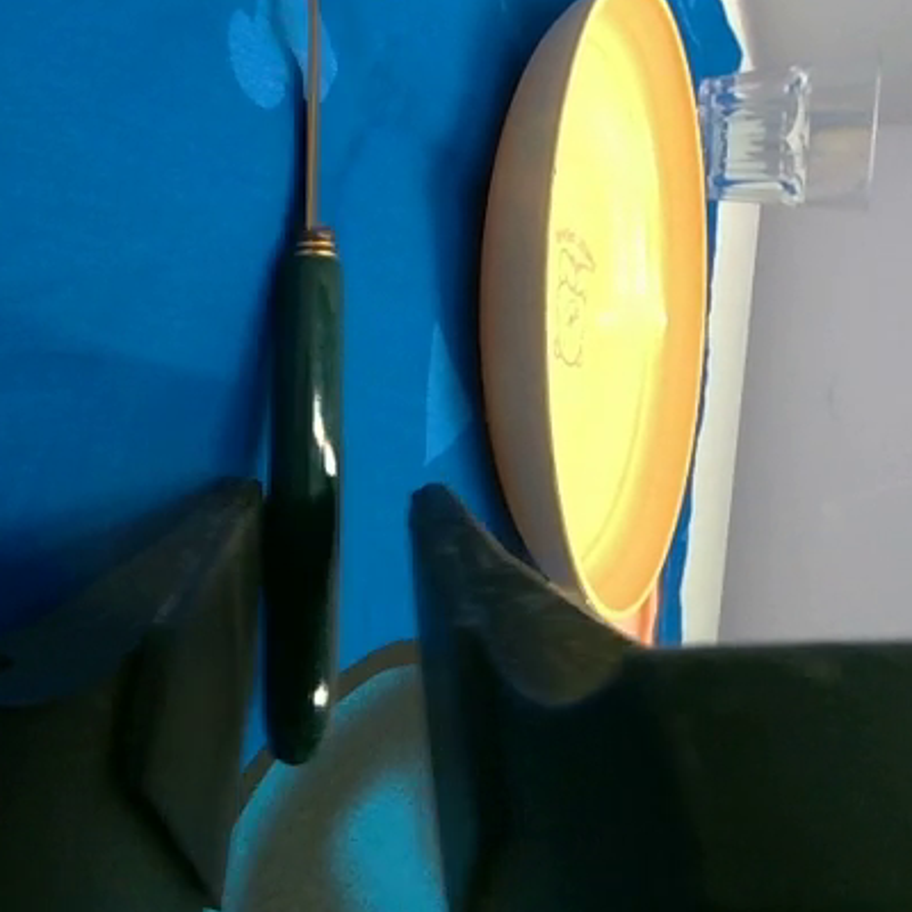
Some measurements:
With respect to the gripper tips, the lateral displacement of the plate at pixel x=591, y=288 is 0.083 meters to the right.
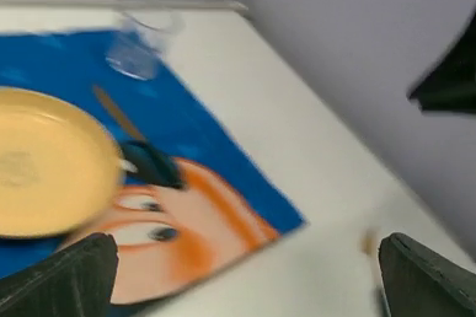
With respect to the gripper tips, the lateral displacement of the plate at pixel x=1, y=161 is 0.259 meters to the left.
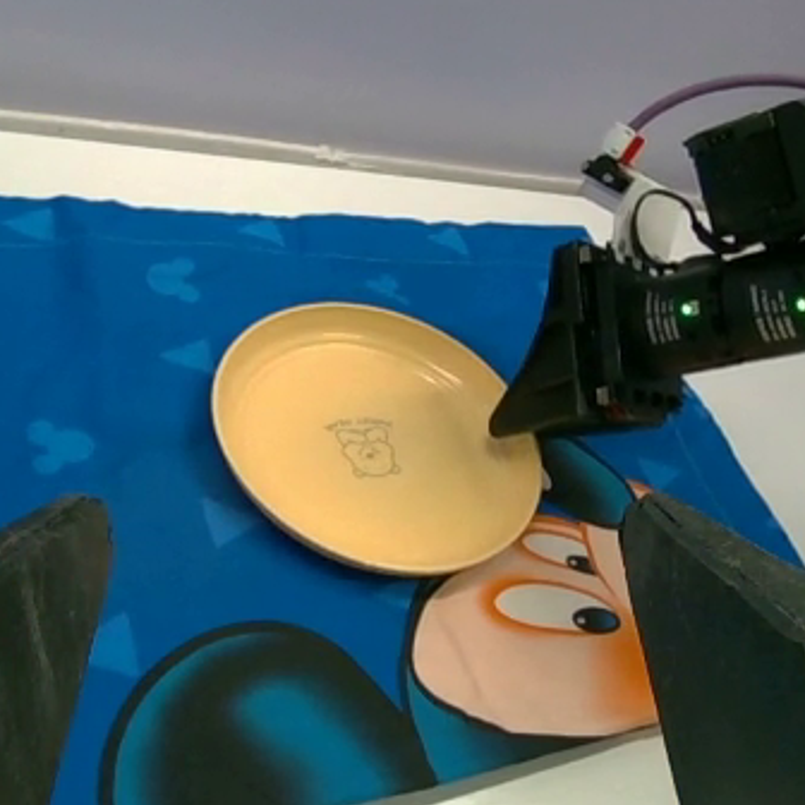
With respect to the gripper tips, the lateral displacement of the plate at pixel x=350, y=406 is 0.024 meters to the left.
